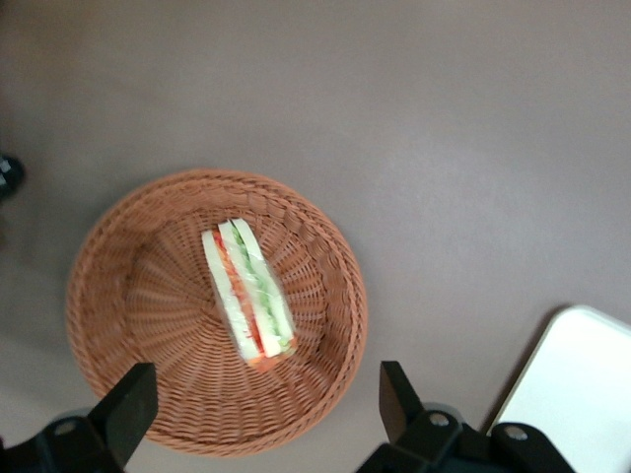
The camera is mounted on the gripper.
Looking at this photo, what's the depth of the basket at (129,255) in inches? -> The depth is 16 inches.
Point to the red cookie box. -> I don't see any red cookie box in this image.
Measure the straight-line distance from the sandwich at (247,290) to pixel (267,81). Report lengths in inches. -> Roughly 9 inches in a straight line.
depth from camera for pixel (275,60)
Report lengths in inches. -> About 16 inches.
